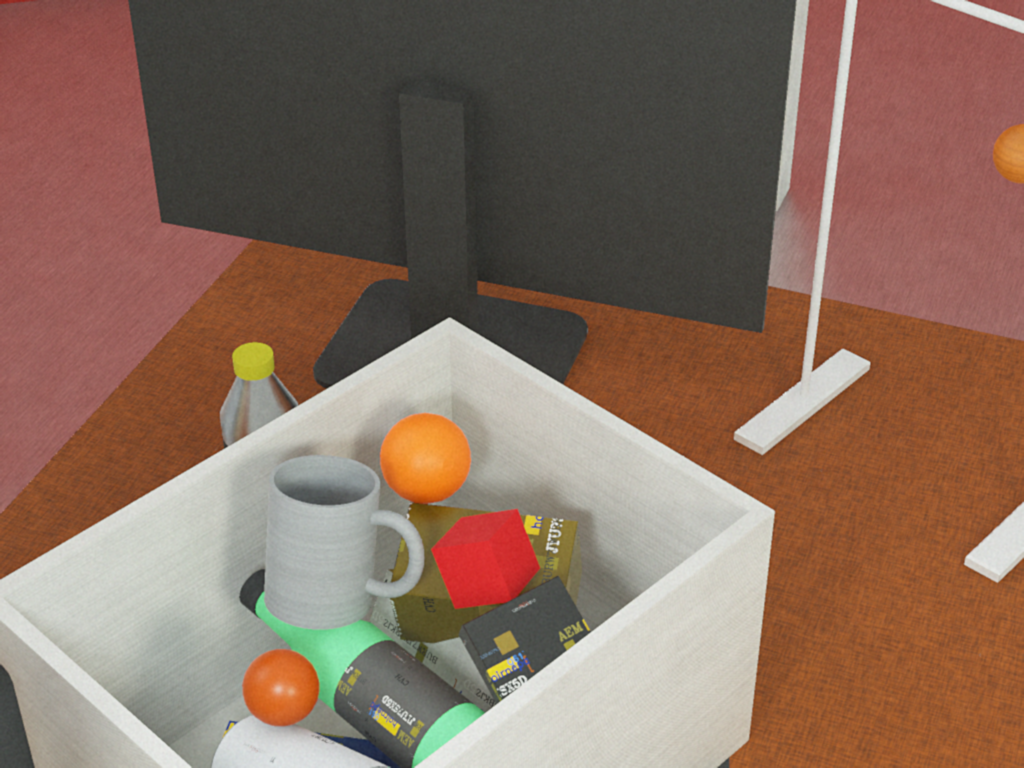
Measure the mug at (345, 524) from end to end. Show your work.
True span ≈ 11.0 cm
Edges: (341, 626), (349, 459)
Span in the image = √((349 - 341)² + (626 - 459)²) = 167 px
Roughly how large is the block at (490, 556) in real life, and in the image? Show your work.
True span ≈ 6.1 cm
Edges: (442, 575), (529, 542)
Span in the image = √((529 - 442)² + (575 - 542)²) = 93 px
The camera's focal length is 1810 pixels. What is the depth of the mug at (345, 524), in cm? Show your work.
Depth = focal length · true span / span in the image = 1810 · 11.0 / 167 = 119.2 cm
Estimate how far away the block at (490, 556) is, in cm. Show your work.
Depth = focal length · true span / span in the image = 1810 · 6.1 / 93 = 118.7 cm
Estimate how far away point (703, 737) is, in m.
1.23
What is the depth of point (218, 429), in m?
1.57
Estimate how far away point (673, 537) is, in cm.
122.7
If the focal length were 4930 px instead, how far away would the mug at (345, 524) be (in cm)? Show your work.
Depth = focal length · true span / span in the image = 4930 · 11.0 / 167 = 324.7 cm
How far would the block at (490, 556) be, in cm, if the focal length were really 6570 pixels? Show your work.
Depth = focal length · true span / span in the image = 6570 · 6.1 / 93 = 430.9 cm
